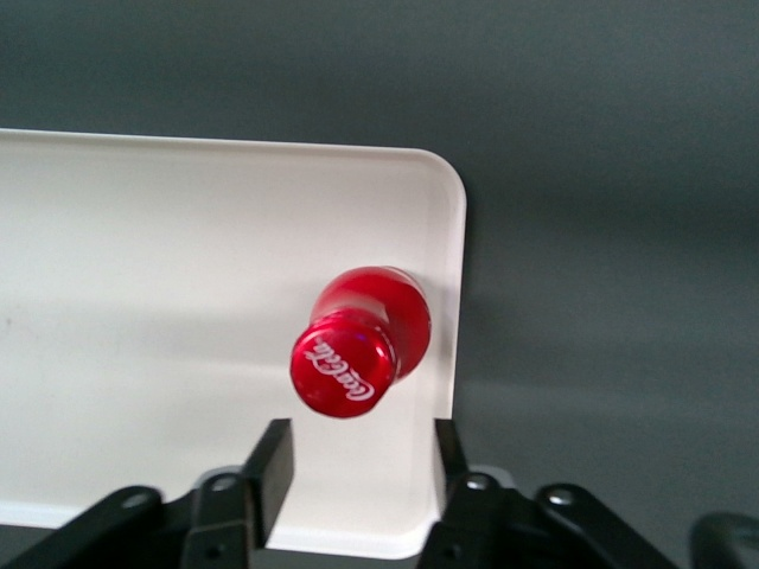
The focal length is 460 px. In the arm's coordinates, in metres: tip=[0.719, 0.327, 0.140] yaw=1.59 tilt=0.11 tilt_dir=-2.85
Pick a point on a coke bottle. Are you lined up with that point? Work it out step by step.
Coke bottle: pixel (359, 337)
Spot straight below the gripper: (378, 360)
Gap right in the picture ≈ 0.005 m, ignoring height (the point only appears left of the landing spot because of the viewpoint)
Gap up in the picture ≈ 0.040 m
Picture right, in the arm's axes = (cos(yaw), sin(yaw)) = (cos(1.59), sin(1.59)) = (-0.019, 1.000)
Picture up, in the arm's axes = (-sin(yaw), cos(yaw)) = (-1.000, -0.019)
Move = gap right × picture right + gap up × picture up = 0.005 × (-0.019, 1.000) + 0.040 × (-1.000, -0.019) = (-0.040, 0.004) m
Target = tip + move = (0.719, 0.327) + (-0.040, 0.004) = (0.679, 0.331) m
Distance to move = √((-0.040)² + 0.004²) = 0.040 m
Lined up (within 0.02 m)? 0.040 ≥ 0.02, so no
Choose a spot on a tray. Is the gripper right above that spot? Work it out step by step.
Tray: pixel (142, 274)
Spot straight below the gripper: (378, 360)
Gap right in the picture ≈ -0.159 m
Gap up in the picture ≈ 0.061 m
Picture right, in the arm's axes = (cos(yaw), sin(yaw)) = (cos(1.59), sin(1.59)) = (-0.019, 1.000)
Picture up, in the arm's axes = (-sin(yaw), cos(yaw)) = (-1.000, -0.019)
Move = gap right × picture right + gap up × picture up = -0.159 × (-0.019, 1.000) + 0.061 × (-1.000, -0.019) = (-0.058, -0.160) m
Target = tip + move = (0.719, 0.327) + (-0.058, -0.160) = (0.661, 0.167) m
Distance to move = √((-0.058)² + (-0.160)²) = 0.170 m
Lined up (within 0.02 m)? 0.170 ≥ 0.02, so no
